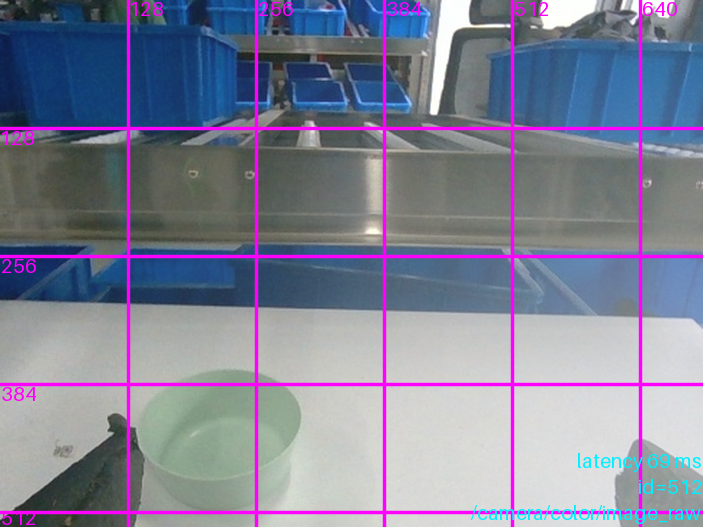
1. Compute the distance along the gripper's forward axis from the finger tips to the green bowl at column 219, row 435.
278 millimeters.
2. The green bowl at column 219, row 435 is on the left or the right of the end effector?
Left.
